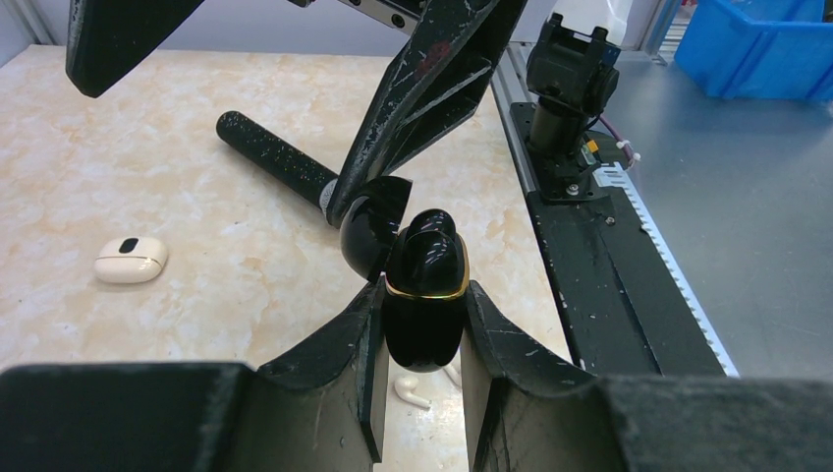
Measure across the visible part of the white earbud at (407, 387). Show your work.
Physical span ≈ 2.4 cm
Edges: (402, 377), (418, 406)
Span in pixels = √((418 − 402)² + (406 − 377)²) = 33 px
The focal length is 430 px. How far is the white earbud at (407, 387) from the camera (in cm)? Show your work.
Depth = focal length × physical span / span in pixels = 430 × 2.4 / 33 = 31.3 cm
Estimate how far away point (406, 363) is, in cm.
11.2
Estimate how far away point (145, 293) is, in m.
0.364
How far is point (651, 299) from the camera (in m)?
0.385
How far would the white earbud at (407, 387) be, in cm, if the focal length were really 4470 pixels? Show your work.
Depth = focal length × physical span / span in pixels = 4470 × 2.4 / 33 = 325.1 cm
